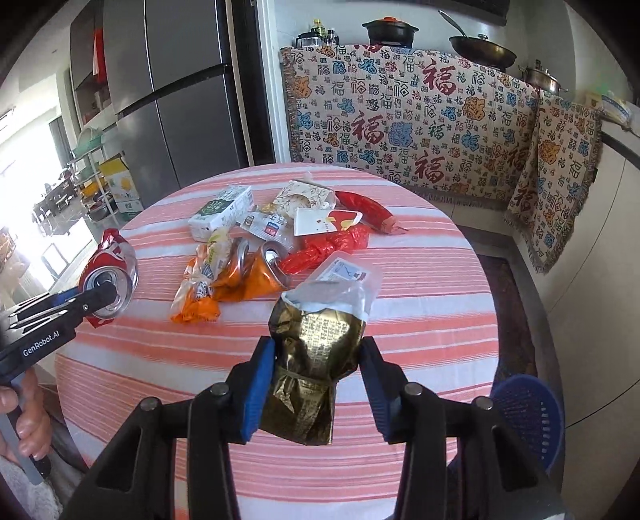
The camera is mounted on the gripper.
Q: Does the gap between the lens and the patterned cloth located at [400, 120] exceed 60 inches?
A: nope
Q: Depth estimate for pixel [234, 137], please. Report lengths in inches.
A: Along the camera's viewing axis, pixel [234, 137] is 31.2 inches out.
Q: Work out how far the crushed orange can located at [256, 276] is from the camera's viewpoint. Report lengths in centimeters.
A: The distance between the lens and the crushed orange can located at [256, 276] is 23.6 centimeters.
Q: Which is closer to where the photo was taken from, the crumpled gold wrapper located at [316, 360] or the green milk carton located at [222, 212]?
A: In the depth comparison of the crumpled gold wrapper located at [316, 360] and the green milk carton located at [222, 212], the closer one is the crumpled gold wrapper.
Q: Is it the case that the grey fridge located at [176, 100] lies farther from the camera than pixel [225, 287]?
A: yep
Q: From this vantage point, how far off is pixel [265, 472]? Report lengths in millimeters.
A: Pixel [265, 472] lies at roughly 127 millimeters from the camera.
